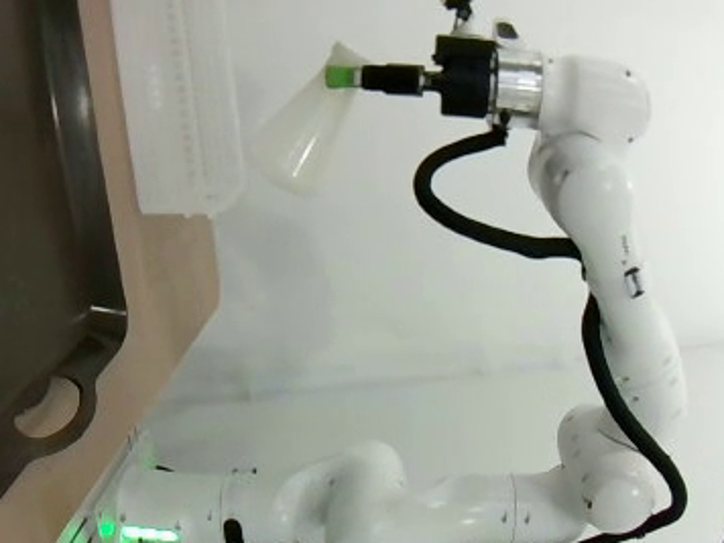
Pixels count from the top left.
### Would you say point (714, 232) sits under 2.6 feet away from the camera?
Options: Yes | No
No

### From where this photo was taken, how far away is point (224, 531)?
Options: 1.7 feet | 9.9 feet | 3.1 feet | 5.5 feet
3.1 feet

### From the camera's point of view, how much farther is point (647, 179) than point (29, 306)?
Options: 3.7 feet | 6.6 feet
3.7 feet

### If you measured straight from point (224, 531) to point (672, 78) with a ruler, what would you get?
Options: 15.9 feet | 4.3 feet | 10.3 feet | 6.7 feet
4.3 feet

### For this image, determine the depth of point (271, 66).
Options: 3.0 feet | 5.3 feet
5.3 feet

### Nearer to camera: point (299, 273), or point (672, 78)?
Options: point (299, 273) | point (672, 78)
point (672, 78)

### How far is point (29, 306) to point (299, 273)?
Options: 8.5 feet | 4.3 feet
4.3 feet

